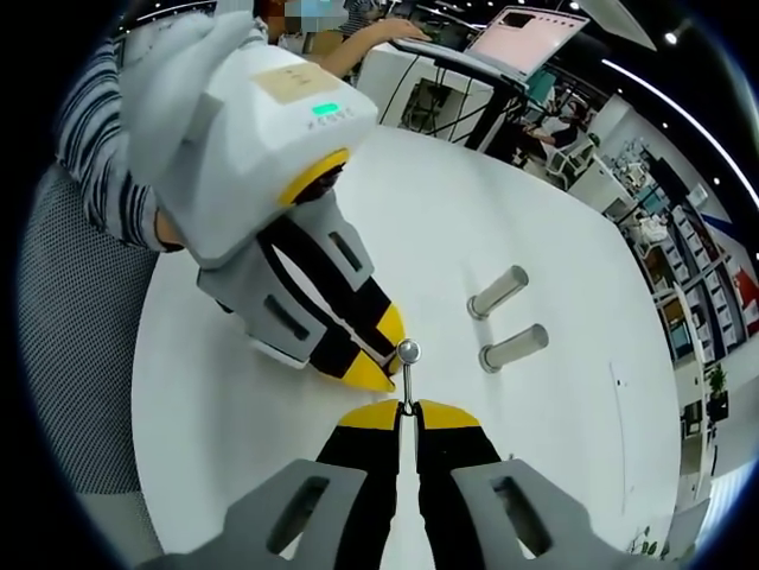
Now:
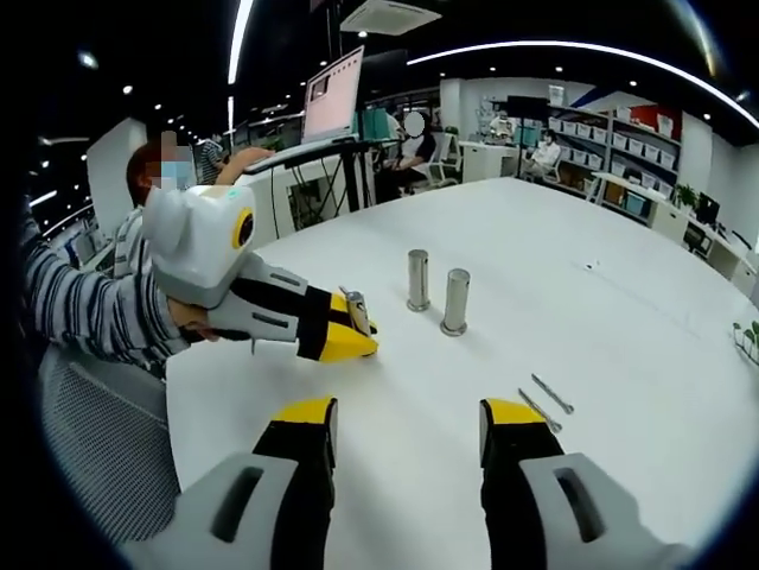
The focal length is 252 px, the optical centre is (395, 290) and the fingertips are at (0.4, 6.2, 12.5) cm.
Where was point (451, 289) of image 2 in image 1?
[524, 338]
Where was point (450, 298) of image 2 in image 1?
[515, 343]
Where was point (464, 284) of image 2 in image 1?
[538, 343]
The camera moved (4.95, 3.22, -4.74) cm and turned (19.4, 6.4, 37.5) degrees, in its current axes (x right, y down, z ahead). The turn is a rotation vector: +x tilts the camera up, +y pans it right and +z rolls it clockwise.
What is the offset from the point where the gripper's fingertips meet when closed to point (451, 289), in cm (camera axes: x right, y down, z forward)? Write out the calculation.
In image 1: (524, 338)
Lens distortion: too large to triangulate
Depth ≈ 21.4 cm
Right of the camera = (x − centre x) × depth ÷ focal length = (451 − 395) × 21.4 ÷ 252 = 4.8 cm
Down from the camera = (y − centre y) × depth ÷ focal length = (289 − 290) × 21.4 ÷ 252 = -0.1 cm
Offset = (right, down, depth) − fingertips = (4.8, -0.1, 21.4) − (0.4, 6.2, 12.5) = (4.4, -6.3, 8.9) cm
Would closing now pinch that exact spot? no
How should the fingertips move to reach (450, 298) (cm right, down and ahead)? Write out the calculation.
In image 1: (515, 343)
Lens distortion: too large to triangulate
Depth ≈ 21.9 cm
Right of the camera ≈ 4.9 cm
Down from the camera ≈ 0.6 cm
Offset = (right, down, depth) − fingertips = (4.9, 0.6, 21.9) − (0.4, 6.2, 12.5) = (4.5, -5.6, 9.4) cm
Would closing now pinch that exact spot? no
